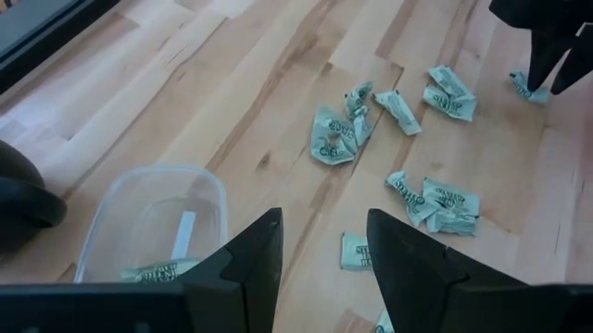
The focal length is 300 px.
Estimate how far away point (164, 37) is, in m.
0.361
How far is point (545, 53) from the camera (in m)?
0.313
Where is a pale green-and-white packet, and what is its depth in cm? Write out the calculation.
Pixel: (387, 98)
Edges: (384, 92), (418, 131)
Span in pixels = sqrt((418 - 384)^2 + (131 - 92)^2) = 52 px
True span ≈ 6.0 cm
Depth = focal length * true span / span in pixels = 300 * 6.0 / 52 = 34.6 cm
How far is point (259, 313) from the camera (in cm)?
7.1
